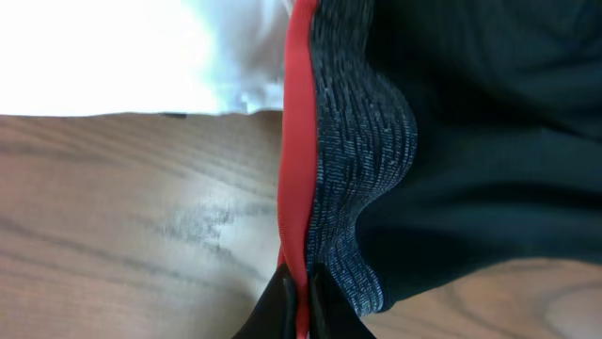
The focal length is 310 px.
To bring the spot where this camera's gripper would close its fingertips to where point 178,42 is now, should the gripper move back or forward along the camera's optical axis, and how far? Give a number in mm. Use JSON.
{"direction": "forward", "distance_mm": 42}

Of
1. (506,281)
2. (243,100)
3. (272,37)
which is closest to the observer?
(272,37)

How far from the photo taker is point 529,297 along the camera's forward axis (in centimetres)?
26.7

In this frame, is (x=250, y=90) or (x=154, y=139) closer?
(x=250, y=90)

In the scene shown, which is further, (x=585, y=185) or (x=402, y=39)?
(x=585, y=185)

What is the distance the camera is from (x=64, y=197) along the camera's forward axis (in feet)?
0.67

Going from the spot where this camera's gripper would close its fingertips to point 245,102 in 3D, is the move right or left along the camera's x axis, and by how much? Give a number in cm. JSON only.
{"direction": "left", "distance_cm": 3.4}

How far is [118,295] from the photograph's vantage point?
22.3 cm

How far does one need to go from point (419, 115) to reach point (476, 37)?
5.8 cm

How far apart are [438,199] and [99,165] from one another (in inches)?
9.26

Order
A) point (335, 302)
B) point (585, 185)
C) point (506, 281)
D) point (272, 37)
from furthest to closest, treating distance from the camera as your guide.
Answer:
1. point (506, 281)
2. point (585, 185)
3. point (272, 37)
4. point (335, 302)

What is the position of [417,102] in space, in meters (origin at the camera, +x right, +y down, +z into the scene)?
(0.076, -0.045, 0.203)

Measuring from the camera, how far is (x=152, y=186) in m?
0.21

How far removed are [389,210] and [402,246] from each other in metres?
0.03

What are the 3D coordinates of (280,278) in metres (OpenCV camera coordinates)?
(-0.006, 0.028, 0.079)

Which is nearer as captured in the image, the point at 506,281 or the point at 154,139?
the point at 154,139

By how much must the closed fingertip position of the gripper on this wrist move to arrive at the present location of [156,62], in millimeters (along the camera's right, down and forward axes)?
(-65, -82, 42)

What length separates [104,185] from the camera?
0.20 meters

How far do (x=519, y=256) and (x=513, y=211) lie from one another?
5.3cm

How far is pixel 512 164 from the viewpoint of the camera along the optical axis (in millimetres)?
216

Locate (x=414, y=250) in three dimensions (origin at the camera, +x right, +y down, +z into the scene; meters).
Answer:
(0.082, 0.060, 0.225)

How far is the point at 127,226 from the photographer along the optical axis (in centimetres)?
21.3

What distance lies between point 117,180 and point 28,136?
5.8 centimetres

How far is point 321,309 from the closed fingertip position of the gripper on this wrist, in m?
0.03

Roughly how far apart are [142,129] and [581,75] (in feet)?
0.98

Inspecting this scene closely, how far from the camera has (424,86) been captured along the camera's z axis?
7.95 inches

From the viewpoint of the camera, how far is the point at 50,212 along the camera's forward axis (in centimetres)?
20.5
